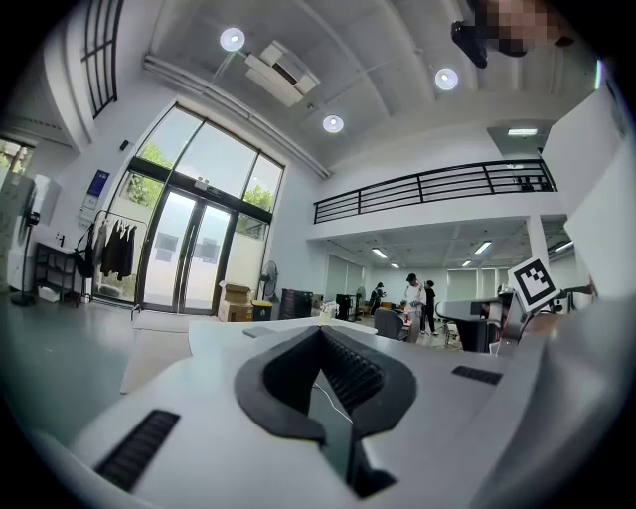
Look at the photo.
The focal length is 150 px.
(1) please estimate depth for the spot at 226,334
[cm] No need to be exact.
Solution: 63 centimeters
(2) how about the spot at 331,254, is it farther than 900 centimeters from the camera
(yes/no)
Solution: no
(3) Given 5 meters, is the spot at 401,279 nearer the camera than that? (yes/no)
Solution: no
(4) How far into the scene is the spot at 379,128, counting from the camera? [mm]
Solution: 3637 millimeters
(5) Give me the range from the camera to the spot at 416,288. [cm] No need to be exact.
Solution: 286 centimeters
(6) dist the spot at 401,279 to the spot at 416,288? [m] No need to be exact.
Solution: 3.77 meters
